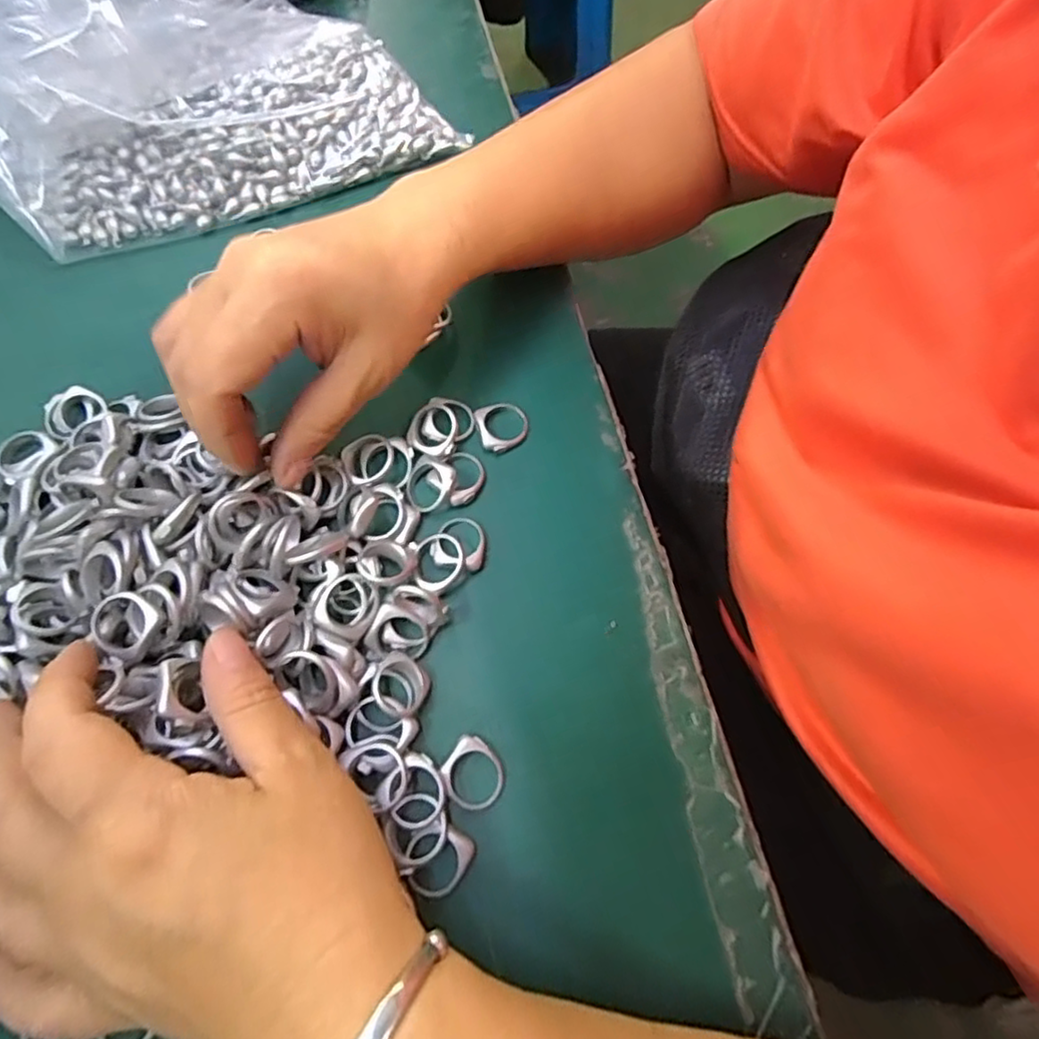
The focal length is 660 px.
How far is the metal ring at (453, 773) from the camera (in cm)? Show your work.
Endpoints: (470, 735), (470, 812)
Actual span ≈ 2.6 cm
Apparent span = 812 − 735 = 77 px
Depth = focal length × actual span ÷ apparent span = 660 × 2.6 ÷ 77 = 22.3 cm
